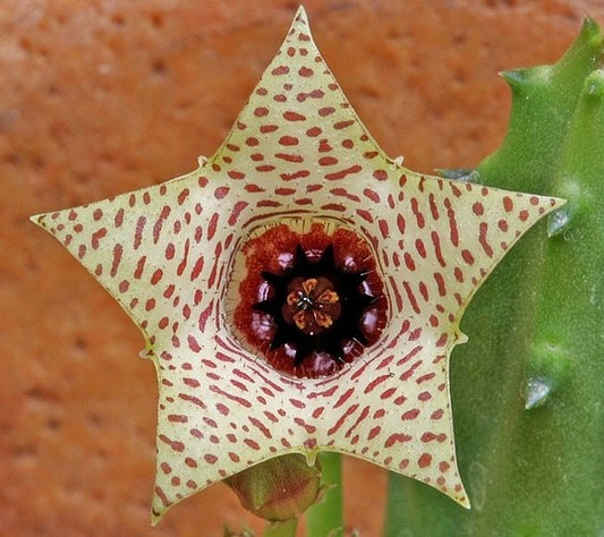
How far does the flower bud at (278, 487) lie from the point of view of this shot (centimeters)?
It's 12.9 centimeters away.

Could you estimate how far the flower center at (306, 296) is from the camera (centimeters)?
14.7 centimeters from the camera.

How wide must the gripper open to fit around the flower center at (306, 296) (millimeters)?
It measures about 14 millimeters.

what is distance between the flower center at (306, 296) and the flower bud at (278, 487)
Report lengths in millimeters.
Around 23 millimeters, point to point.

